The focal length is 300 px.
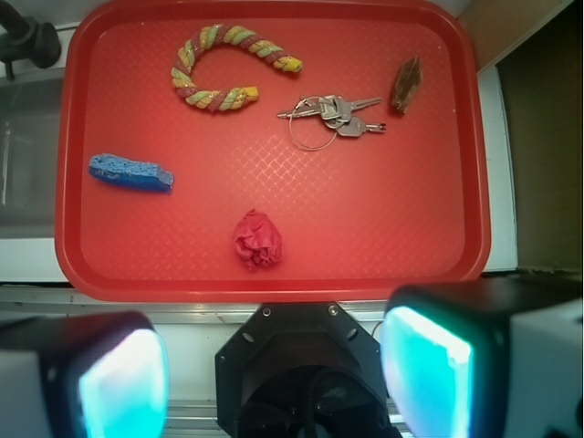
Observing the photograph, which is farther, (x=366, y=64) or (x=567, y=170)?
(x=366, y=64)

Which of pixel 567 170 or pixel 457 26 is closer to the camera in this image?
pixel 567 170

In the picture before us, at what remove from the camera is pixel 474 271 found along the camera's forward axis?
0.275 m

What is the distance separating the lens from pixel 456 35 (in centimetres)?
29.1

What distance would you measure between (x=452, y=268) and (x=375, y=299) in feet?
0.274

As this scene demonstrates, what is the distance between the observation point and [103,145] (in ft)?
0.930

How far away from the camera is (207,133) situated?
285 millimetres

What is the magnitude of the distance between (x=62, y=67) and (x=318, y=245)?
319 millimetres

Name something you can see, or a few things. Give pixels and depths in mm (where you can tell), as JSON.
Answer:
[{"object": "small blue rectangular sponge", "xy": [130, 172], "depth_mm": 254}, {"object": "metal keys", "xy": [333, 113], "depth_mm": 284}, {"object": "red plastic tray", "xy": [275, 290], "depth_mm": 269}, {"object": "crumpled red cloth ball", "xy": [258, 239], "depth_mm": 240}, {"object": "twisted multicoloured rope", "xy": [183, 66]}]

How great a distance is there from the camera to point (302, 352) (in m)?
0.217

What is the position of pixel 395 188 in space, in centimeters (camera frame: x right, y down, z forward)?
(11.4, -3.4, 28.7)

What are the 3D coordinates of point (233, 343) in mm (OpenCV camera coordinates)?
(-39, 106, 262)

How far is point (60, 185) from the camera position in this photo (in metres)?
0.270

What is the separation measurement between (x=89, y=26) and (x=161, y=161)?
0.521ft

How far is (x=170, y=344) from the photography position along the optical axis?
0.276m

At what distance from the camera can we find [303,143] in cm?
28.7

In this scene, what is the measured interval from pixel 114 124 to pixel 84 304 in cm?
17.4
